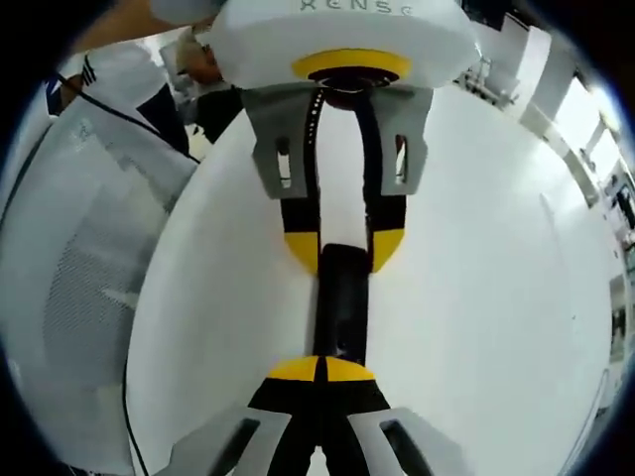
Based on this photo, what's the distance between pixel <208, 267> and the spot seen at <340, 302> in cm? About 12.0 centimetres
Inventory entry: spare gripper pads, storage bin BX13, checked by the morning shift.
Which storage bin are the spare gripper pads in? BX13
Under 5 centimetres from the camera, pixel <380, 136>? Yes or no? No
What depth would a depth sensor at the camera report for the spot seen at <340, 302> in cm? About 14.1 centimetres
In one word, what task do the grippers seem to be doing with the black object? Grasping
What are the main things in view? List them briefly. Two grippers, a black object, a white table, a cable
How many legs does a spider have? A spider has eight legs.
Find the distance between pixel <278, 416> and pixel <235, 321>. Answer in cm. About 11.6 centimetres
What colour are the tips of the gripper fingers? Yellow
